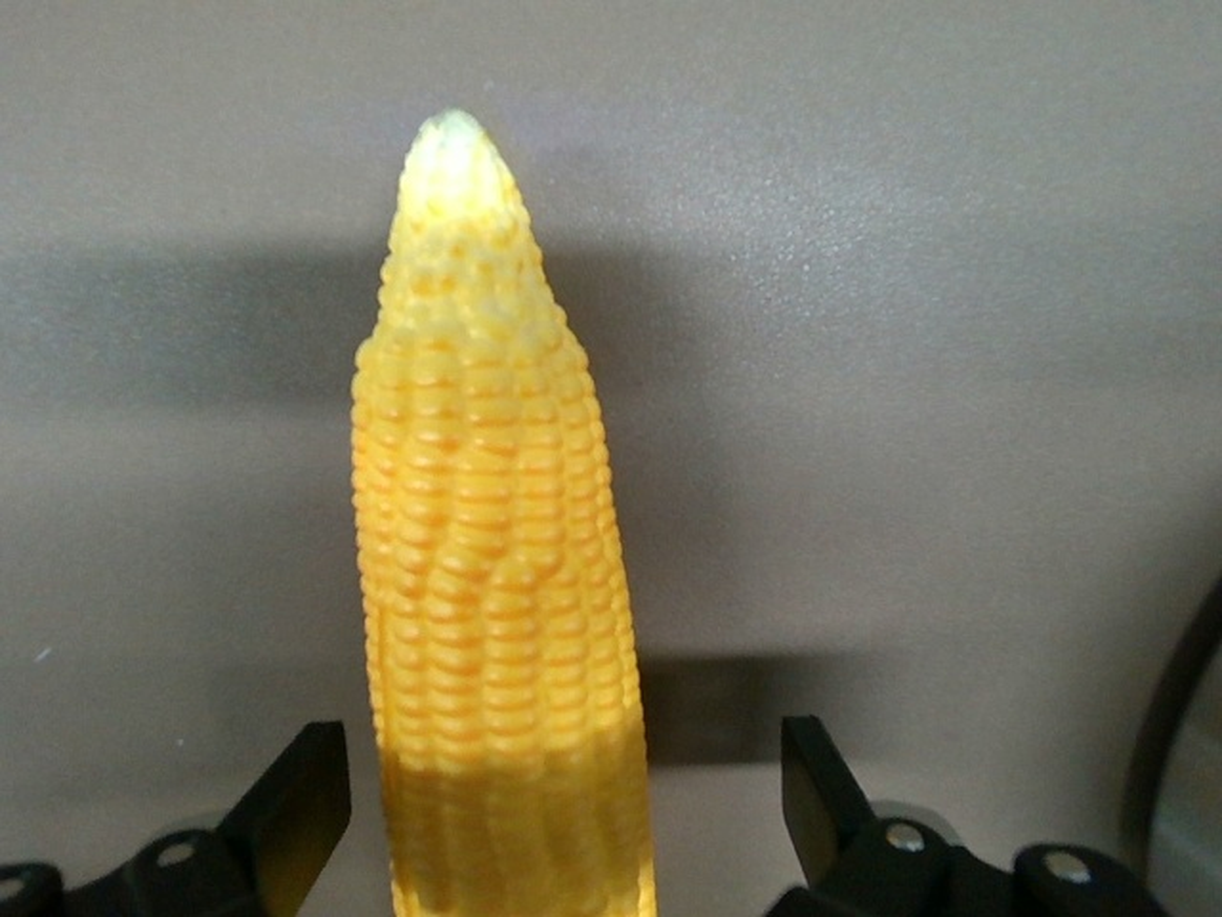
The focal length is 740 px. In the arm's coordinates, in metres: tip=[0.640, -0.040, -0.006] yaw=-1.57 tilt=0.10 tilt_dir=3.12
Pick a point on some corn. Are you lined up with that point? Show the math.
Corn: pixel (501, 591)
Going straight down, the gripper lands at: (566, 730)
Error right in the picture ≈ -0.006 m
Error up in the picture ≈ 0.050 m
Picture right, in the arm's axes = (cos(yaw), sin(yaw)) = (cos(-1.57), sin(-1.57)) = (0.001, -1.000)
Picture up, in the arm's axes = (-sin(yaw), cos(yaw)) = (1.000, 0.001)
Move = error right · picture right + error up · picture up = -0.006 · (0.001, -1.000) + 0.050 · (1.000, 0.001) = (0.050, 0.006) m
Goal = tip + move = (0.640, -0.040) + (0.050, 0.006) = (0.690, -0.034) m
Distance to move = √(0.050² + 0.006²) = 0.050 m
Lined up (within 0.02 m)? 0.050 ≥ 0.02, so no
